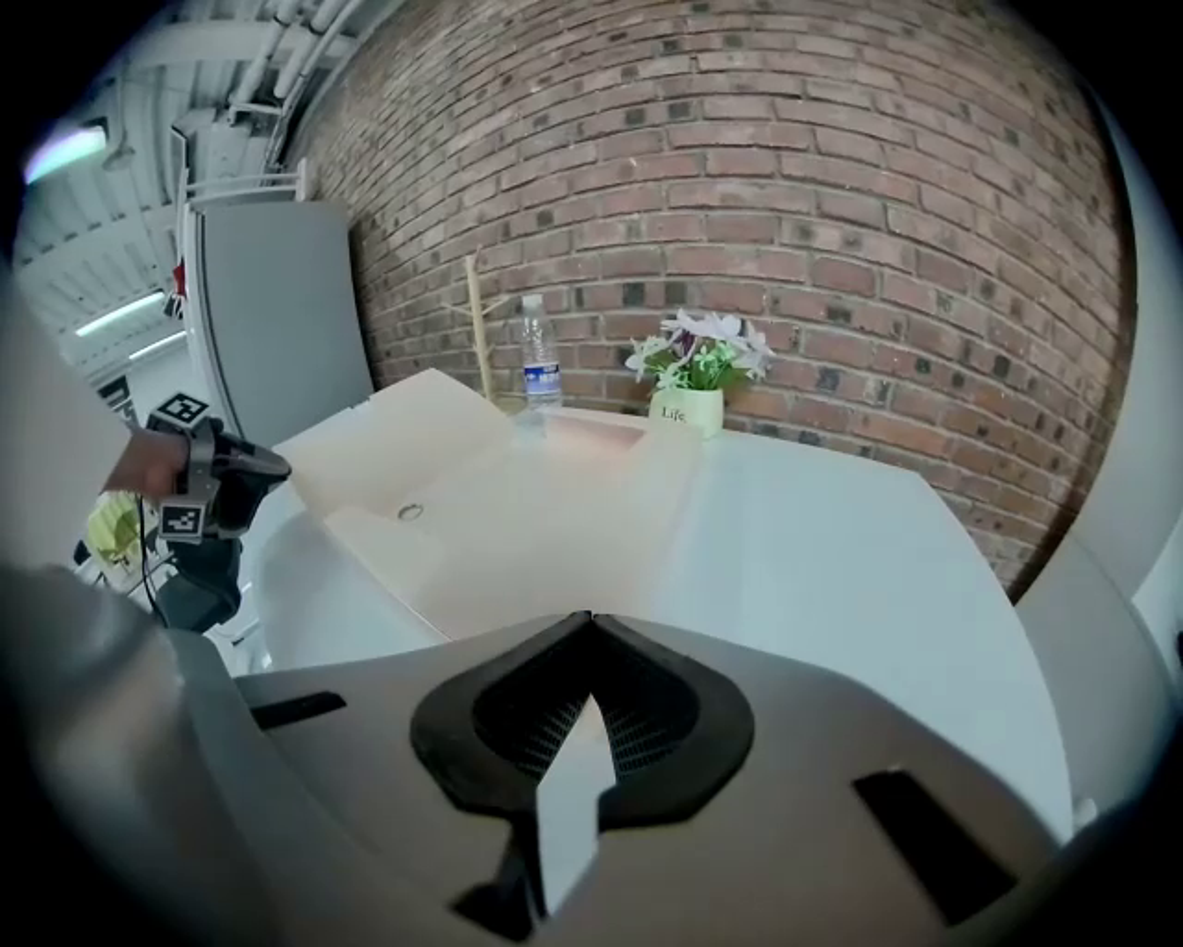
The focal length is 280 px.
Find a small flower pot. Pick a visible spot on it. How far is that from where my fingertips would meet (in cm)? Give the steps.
Where the fingertips would meet: pixel (574, 609), depth ≈ 10.7 cm
Small flower pot: pixel (699, 409), depth ≈ 40.9 cm
Forward = object depth - fingertip depth = 40.9 - 10.7 = 30.2 cm
Right of the fingertips ≈ 17.5 cm
Down from the fingertips ≈ -16.0 cm
Total distance = √(forward² + right² + down²) = √(30.2² + 17.5² + (-16.0)²) = 38.4 cm
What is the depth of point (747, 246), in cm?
33.5
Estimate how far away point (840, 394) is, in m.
0.373
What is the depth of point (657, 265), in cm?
41.1
